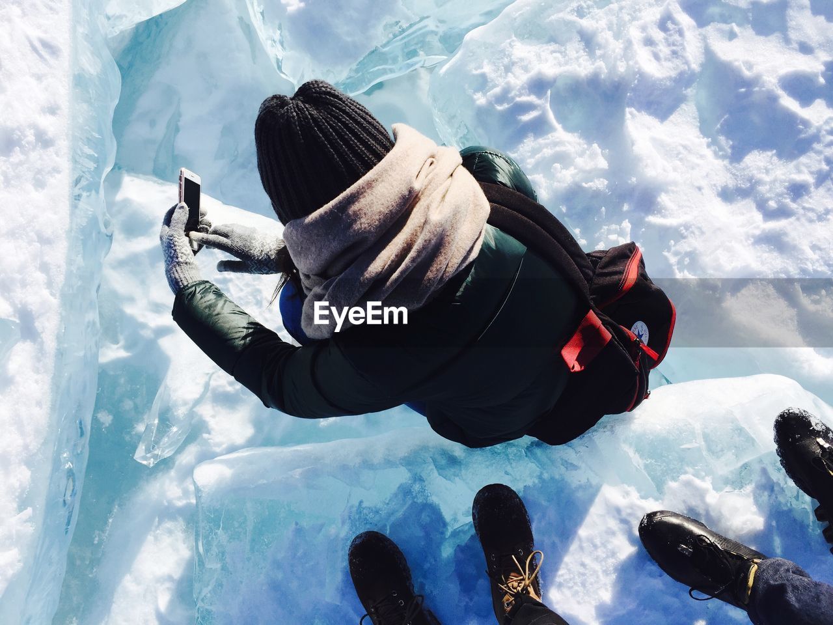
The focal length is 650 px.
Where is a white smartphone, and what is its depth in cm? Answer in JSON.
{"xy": [191, 201], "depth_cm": 121.9}
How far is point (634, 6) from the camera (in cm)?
173.9
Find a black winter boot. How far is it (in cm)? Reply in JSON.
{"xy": [701, 556], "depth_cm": 130.8}
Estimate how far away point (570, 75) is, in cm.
171.1
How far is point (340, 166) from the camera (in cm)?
79.5
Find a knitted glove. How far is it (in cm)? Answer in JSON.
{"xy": [243, 247], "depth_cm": 121.2}
